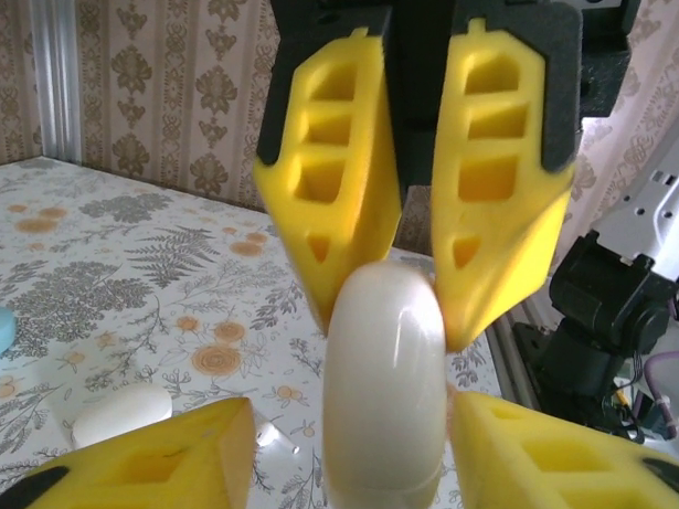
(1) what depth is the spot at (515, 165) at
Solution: 0.080 metres from the camera.
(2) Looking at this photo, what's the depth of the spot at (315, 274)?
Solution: It's roughly 0.084 metres from the lens.
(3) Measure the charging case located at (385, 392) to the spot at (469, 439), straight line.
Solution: Approximately 0.019 metres.
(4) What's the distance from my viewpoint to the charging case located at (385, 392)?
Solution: Roughly 0.069 metres from the viewpoint.
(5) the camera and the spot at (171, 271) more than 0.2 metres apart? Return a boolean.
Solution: true
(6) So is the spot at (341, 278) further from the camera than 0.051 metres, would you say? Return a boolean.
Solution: true
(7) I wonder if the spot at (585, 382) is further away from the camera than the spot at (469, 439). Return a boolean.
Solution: true
